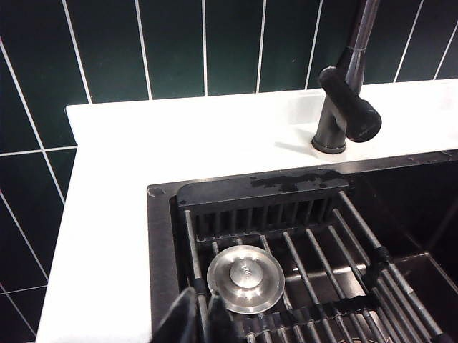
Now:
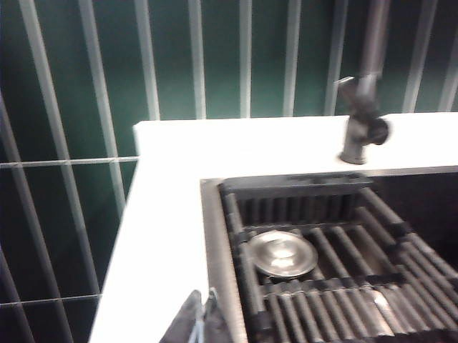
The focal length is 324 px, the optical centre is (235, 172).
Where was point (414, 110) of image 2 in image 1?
[397, 79]
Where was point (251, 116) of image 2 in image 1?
[209, 93]
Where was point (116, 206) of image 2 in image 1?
[54, 201]
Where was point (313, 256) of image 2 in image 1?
[281, 281]
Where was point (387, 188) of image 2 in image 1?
[363, 184]
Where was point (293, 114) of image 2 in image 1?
[261, 89]
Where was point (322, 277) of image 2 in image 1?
[289, 306]
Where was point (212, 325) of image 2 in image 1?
on the gripper
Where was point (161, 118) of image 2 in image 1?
[93, 101]
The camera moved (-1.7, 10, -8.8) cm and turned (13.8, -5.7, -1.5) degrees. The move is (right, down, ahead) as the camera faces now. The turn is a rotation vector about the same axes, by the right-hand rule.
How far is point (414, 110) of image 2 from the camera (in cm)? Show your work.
In image 1: (397, 79)
Lens distortion: small
With the camera's turn undone = (397, 79) rotated by (-13.8, 5.7, 1.5) degrees = (434, 161)
Disparity in y = 161 − 110 = 51 px
Pixels from centre = 161 − 172 = -11 px
Depth = (focal length × move down − pixels from centre × move ahead) / disparity = (324 × 10 − (-11) × (-8.8)) / 51 = (3240 − 96.8) / 51 = 3143.2 / 51 = 61.6 cm
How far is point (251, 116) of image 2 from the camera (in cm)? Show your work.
In image 1: (209, 93)
Lens distortion: small
With the camera's turn undone = (209, 93) rotated by (-13.8, 5.7, 1.5) degrees = (243, 172)
Disparity in y = 172 − 116 = 56 px
Pixels from centre = 172 − 172 = 0 px
Depth = (focal length × move down − pixels from centre × move ahead) / disparity = (324 × 10 − 0 × (-8.8)) / 56 = (3240 − 0) / 56 = 3240 / 56 = 57.9 cm
